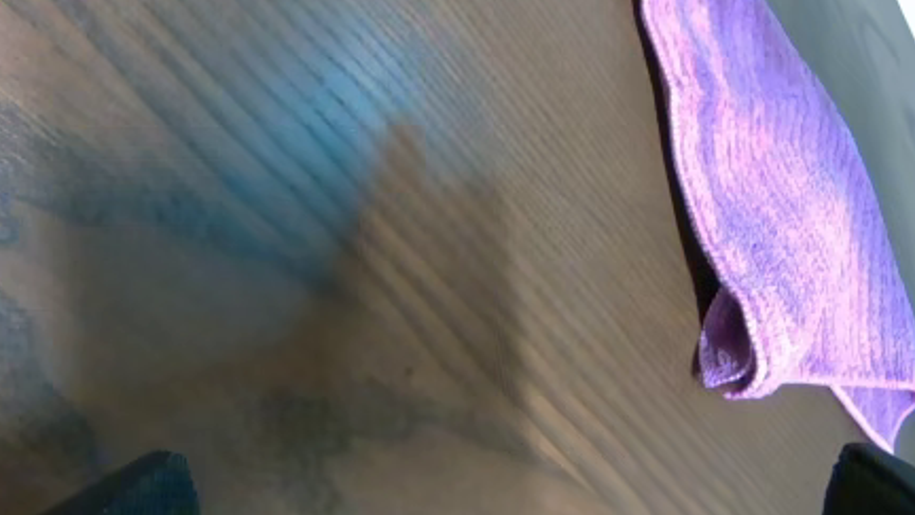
The z-distance from the camera to the soft lilac terry cloth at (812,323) is 316 millimeters.
Relative to the jaws, the side-to-side position of the soft lilac terry cloth is 144 millimeters to the right.
